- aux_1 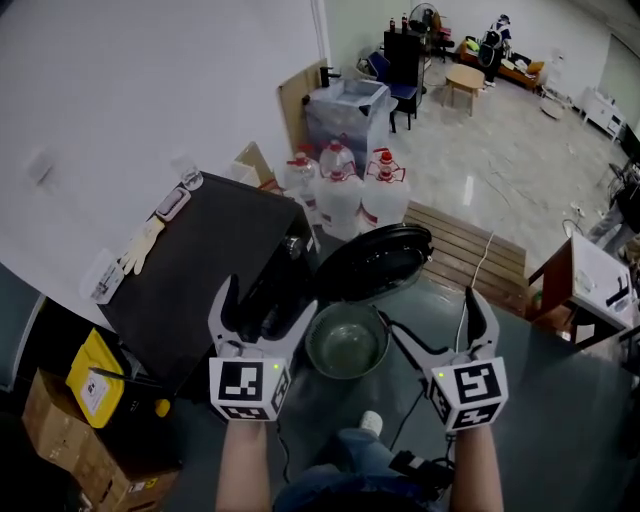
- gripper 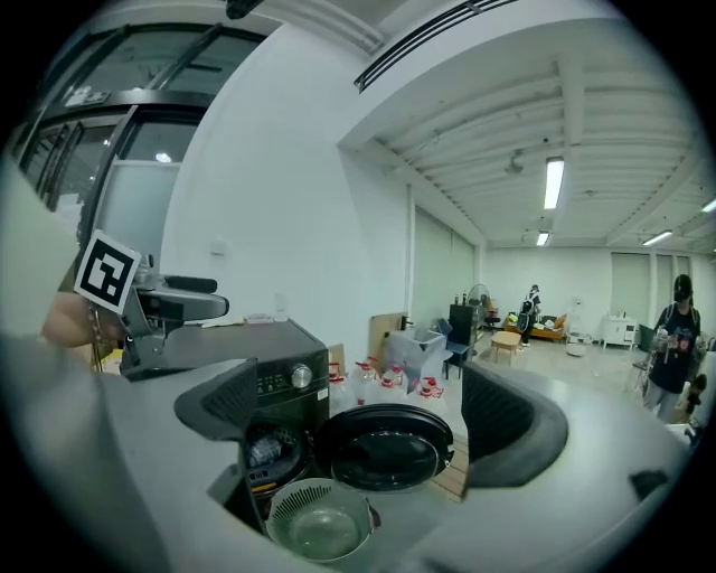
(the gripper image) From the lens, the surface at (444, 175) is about 2.03 metres away.
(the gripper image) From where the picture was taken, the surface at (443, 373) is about 2.22 metres away.
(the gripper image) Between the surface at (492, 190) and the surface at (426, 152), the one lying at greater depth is the surface at (492, 190).
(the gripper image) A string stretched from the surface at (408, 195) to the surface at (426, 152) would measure 0.60 metres.
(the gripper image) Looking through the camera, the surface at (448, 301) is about 3.31 metres away.
